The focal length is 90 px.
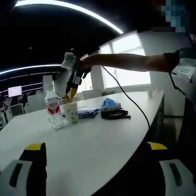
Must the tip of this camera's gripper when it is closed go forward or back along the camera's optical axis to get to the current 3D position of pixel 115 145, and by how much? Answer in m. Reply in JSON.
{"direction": "forward", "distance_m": 0.051}

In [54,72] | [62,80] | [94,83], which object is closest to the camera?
[94,83]

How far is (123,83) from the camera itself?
2738 millimetres

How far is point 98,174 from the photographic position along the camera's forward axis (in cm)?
9.6

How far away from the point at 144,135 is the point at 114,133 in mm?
86

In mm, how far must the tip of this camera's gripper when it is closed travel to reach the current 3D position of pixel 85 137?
127

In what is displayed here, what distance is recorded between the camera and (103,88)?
343.3 centimetres

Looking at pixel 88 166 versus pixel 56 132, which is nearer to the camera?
pixel 88 166

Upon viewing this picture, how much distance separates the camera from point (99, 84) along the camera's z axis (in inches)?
139.66

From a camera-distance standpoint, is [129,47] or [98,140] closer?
[98,140]

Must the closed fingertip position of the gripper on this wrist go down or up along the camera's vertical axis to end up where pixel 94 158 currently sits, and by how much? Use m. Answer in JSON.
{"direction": "down", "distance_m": 0.057}

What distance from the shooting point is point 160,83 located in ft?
6.12

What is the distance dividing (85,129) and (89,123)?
5.0cm

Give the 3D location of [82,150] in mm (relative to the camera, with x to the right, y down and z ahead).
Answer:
(-35, 117, 167)

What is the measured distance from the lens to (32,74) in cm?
427.6

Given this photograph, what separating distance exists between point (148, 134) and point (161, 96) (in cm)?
79.1

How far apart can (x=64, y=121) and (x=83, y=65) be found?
28.2 cm

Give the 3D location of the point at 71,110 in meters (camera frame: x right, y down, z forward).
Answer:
(-0.113, 0.053, 0.350)

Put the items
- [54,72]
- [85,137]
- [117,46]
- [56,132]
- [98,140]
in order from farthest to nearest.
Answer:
[54,72] → [117,46] → [56,132] → [85,137] → [98,140]

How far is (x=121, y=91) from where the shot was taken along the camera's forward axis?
2846mm

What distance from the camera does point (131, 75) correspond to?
2496 millimetres

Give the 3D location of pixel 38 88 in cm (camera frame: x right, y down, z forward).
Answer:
(-432.4, -73.9, 517.4)

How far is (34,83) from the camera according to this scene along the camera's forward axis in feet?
16.29

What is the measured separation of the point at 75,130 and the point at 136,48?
2.79 metres

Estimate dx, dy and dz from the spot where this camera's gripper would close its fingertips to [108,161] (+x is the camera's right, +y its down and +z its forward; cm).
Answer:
(2.2, 5.5, 0.2)

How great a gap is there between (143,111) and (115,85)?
2.70m

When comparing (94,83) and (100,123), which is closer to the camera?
(100,123)
